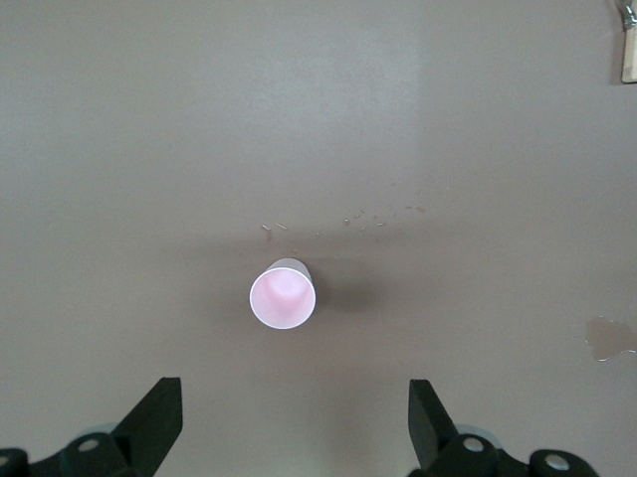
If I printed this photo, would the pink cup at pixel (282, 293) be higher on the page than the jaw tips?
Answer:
yes
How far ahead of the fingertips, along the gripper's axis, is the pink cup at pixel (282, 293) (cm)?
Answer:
approximately 36.1 centimetres
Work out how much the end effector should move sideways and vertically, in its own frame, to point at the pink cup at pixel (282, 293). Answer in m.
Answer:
0.044 metres left, 0.039 metres down
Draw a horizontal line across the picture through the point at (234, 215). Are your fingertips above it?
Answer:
no
